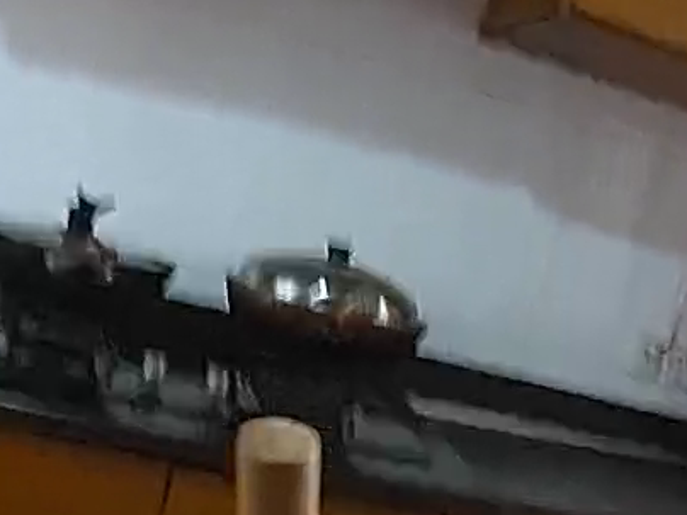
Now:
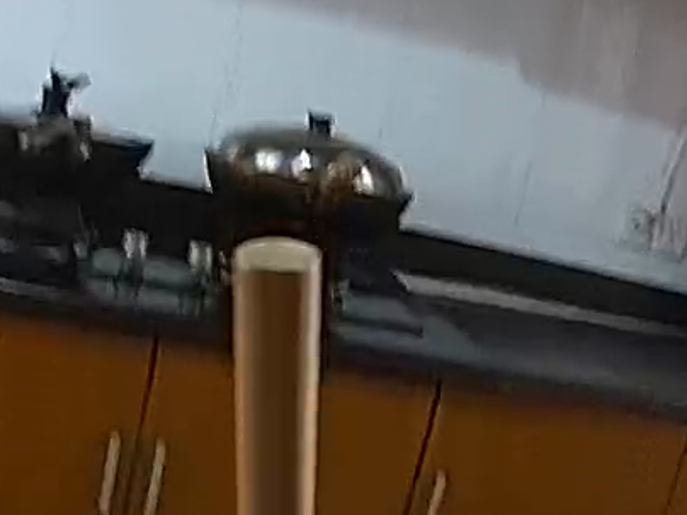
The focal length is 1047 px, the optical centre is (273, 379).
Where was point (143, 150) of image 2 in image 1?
[165, 272]
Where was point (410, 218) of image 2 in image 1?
[424, 346]
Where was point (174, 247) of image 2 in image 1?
[192, 366]
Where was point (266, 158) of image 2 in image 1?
[284, 287]
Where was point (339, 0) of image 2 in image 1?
[361, 126]
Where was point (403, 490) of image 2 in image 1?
out of view
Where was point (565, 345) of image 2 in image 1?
[570, 476]
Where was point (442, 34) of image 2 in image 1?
[461, 163]
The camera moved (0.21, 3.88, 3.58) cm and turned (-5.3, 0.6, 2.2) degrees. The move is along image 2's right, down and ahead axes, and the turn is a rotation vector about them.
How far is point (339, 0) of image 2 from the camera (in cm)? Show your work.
Same point in image 1: (361, 126)
Lens distortion: too large to triangulate
Estimated depth: about 177.5 cm
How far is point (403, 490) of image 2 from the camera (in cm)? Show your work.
Same point in image 1: out of view, so can't triangulate
Estimated depth: about 141.8 cm
